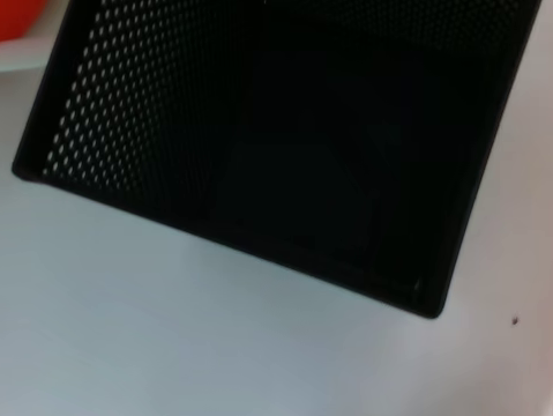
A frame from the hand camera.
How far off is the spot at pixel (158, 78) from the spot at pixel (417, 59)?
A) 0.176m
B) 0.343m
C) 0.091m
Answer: C
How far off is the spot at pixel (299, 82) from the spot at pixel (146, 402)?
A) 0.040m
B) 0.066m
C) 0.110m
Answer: C
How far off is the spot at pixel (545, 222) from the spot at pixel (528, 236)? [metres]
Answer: 0.006m.
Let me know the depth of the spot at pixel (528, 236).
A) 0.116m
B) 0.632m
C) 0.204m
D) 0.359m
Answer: C
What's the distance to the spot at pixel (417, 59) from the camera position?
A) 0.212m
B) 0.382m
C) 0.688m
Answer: A
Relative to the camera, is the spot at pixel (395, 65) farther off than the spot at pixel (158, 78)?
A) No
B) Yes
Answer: B
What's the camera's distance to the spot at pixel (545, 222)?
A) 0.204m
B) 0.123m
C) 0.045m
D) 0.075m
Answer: A
